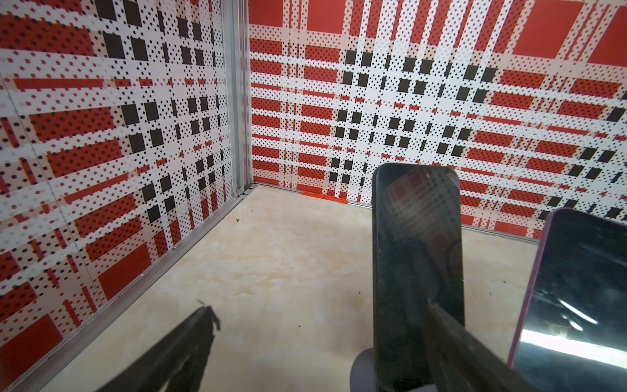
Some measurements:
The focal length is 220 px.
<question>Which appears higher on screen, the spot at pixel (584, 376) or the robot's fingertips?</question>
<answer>the robot's fingertips</answer>
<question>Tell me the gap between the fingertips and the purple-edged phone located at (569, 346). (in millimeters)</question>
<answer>187 millimeters</answer>
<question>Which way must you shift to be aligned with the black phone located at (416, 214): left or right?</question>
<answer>right</answer>
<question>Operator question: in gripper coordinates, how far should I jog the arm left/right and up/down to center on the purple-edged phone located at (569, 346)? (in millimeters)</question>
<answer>right: 172 millimeters, down: 67 millimeters</answer>
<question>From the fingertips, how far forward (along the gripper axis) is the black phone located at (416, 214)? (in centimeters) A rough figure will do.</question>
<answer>8 centimeters</answer>
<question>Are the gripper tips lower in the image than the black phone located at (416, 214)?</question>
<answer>yes</answer>
